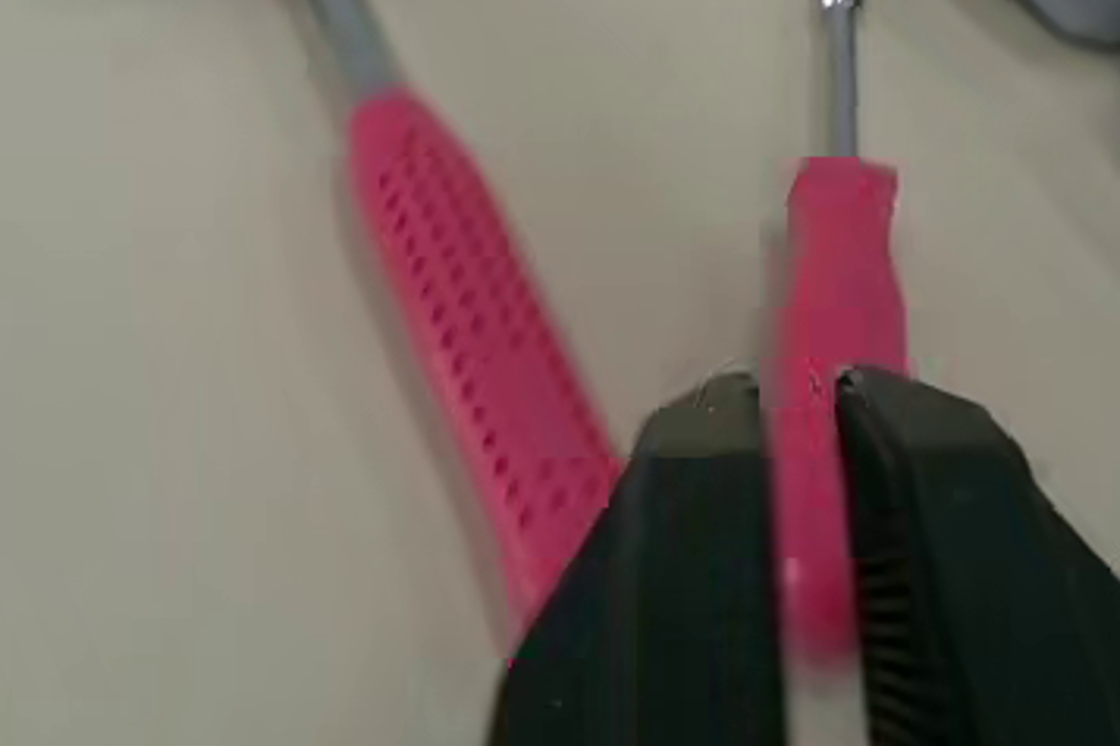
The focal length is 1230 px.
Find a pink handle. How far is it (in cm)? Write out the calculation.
Location: (538, 449)
Edge pixels: (429, 368), (552, 321)
Size in pixels = √((552 − 429)² + (368 − 321)²) = 132 px
Physical size ≈ 1.9 cm
Distance = focal length × physical size ÷ size in pixels = 1230 × 1.9 ÷ 132 = 17.7 cm
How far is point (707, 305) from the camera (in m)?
0.195
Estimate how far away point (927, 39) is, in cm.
24.1
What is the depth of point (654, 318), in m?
0.192
